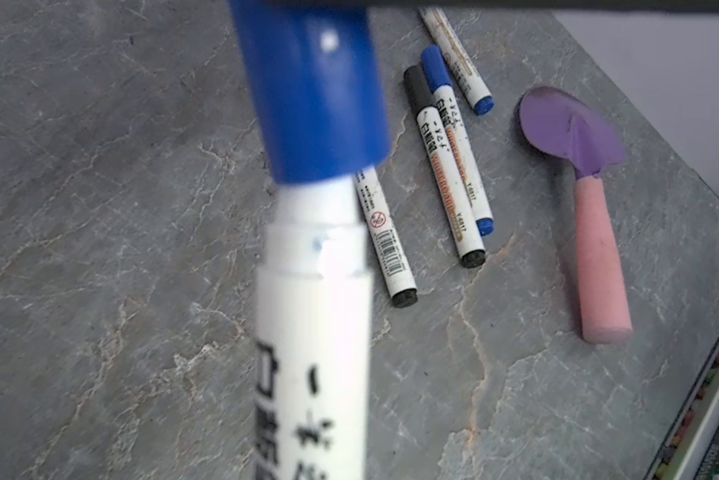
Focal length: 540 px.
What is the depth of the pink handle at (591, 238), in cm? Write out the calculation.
Actual size ≈ 10.2 cm
Opposite edges: (581, 177), (608, 343)
Size in pixels = √((608 − 581)² + (343 − 177)²) = 168 px
Distance from the camera = focal length × actual size / size in pixels = 540 × 10.2 / 168 = 32.8 cm
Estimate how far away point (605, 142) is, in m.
0.366
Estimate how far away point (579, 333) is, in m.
0.326
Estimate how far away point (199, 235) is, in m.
0.263
